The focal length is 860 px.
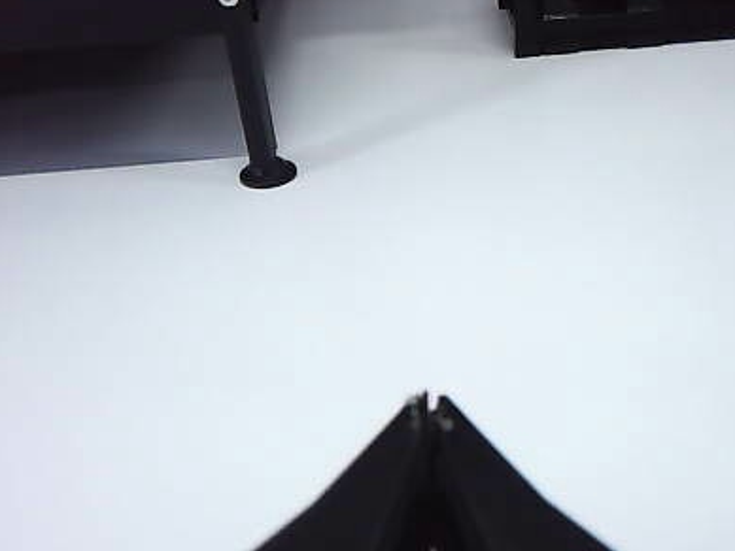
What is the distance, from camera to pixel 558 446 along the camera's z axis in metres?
0.270

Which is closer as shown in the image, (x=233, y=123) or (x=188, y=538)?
(x=188, y=538)

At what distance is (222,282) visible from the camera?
36.6 cm

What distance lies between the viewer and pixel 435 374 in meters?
0.304

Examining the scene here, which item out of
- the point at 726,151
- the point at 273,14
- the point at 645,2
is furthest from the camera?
the point at 273,14

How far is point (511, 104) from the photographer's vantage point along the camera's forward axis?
0.487 metres

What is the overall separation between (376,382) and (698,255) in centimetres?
14.5

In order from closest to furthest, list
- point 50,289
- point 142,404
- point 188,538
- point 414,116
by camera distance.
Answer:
point 188,538 < point 142,404 < point 50,289 < point 414,116

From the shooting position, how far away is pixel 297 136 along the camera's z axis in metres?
0.478

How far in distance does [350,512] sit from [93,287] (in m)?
0.303

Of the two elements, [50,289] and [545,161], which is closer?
[50,289]

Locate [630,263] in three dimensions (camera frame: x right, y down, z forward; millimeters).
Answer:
(108, -5, 346)

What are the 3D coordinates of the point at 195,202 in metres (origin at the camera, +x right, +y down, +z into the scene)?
(-0.084, -0.036, 0.426)

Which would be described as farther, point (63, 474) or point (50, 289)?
point (50, 289)

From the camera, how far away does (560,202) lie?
39.0 cm

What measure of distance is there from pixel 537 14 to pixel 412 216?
21.1 centimetres

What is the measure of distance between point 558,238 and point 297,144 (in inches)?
6.67

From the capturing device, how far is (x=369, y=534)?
89 millimetres

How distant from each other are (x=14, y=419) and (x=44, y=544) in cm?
6.1

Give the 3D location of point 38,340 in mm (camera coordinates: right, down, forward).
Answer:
(-127, 25, 346)

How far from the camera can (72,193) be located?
0.446 meters

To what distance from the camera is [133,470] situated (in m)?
0.282

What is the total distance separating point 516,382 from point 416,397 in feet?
0.116
